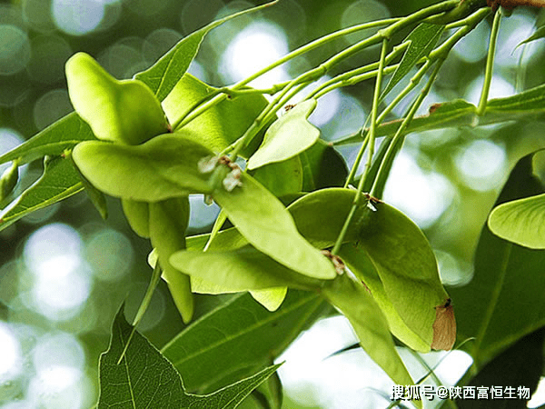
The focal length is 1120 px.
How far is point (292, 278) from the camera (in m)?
0.21
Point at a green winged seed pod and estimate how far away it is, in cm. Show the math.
Position in the image: (113, 103)
Edge pixels: (66, 69), (157, 134)
Size in pixels = sqrt((157 - 66)^2 + (134 - 69)^2) = 112 px
Actual size ≈ 2.1 cm
Depth = focal length * actual size / size in pixels = 1120 * 2.1 / 112 = 21.0 cm
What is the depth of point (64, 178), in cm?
25.0
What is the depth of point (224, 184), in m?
0.21
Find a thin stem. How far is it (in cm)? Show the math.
Position in the image: (370, 146)
Edge pixels: (335, 254), (386, 37)
Size in pixels = sqrt((386 - 335)^2 + (254 - 37)^2) = 223 px
Actual size ≈ 4.6 cm
Depth = focal length * actual size / size in pixels = 1120 * 4.6 / 223 = 23.1 cm
